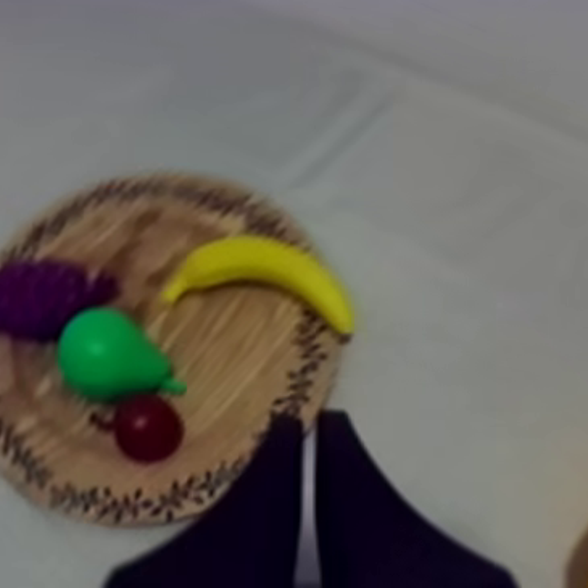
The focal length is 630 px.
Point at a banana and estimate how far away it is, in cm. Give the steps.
Location: (234, 258)
Edges: (182, 264), (346, 293)
Size in the image = √((346 - 182)² + (293 - 264)²) = 167 px
Actual size ≈ 12.6 cm
Depth = focal length · actual size / size in the image = 630 · 12.6 / 167 = 47.5 cm
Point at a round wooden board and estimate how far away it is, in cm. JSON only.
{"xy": [253, 348], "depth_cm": 45.4}
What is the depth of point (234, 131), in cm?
56.9
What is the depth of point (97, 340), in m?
0.396
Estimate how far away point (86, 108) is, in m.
0.580
